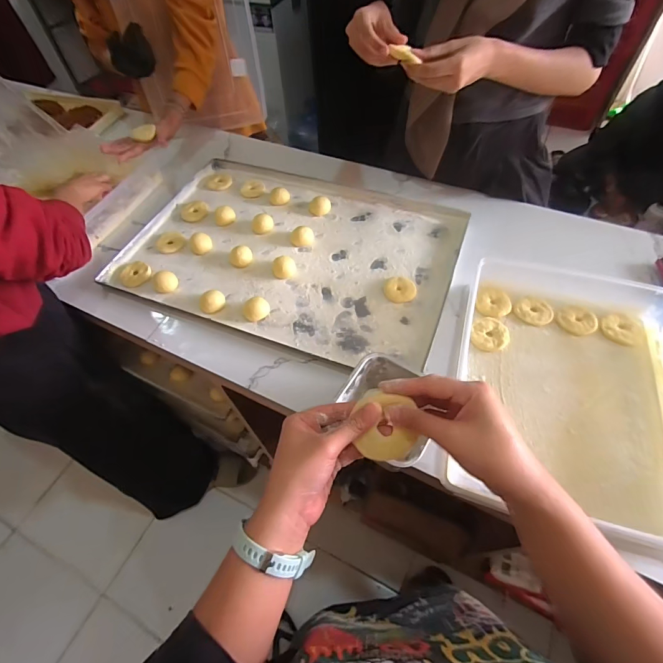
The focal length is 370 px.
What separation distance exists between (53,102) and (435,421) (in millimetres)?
1306

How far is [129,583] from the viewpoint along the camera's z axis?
110.6cm

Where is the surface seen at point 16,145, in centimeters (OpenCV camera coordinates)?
(-62.1, -36.7, 72.2)

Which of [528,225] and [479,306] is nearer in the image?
[479,306]

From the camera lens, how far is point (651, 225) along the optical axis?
1635 millimetres

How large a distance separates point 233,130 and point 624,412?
106.3cm

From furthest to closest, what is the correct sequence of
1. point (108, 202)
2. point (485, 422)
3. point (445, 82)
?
point (108, 202)
point (445, 82)
point (485, 422)

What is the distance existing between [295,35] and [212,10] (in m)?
1.250

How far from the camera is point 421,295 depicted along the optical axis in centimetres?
63.6

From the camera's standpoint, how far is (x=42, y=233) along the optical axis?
1.635 feet

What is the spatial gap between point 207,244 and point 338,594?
107.2 cm

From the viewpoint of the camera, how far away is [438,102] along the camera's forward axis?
2.134ft

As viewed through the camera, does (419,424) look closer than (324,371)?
Yes

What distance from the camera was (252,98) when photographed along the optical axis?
95.8cm

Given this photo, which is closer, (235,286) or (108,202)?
(235,286)

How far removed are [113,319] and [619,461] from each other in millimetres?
786

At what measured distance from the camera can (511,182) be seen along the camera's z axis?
2.387 ft

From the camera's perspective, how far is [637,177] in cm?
165.9

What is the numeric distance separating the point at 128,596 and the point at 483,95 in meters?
1.553

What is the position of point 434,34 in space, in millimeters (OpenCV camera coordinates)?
(171, -495, 610)

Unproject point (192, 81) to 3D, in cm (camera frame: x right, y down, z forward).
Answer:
(-30.2, -54.2, 79.4)

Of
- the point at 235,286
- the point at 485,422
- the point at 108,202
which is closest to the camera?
the point at 485,422

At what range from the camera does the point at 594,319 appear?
57.2 centimetres
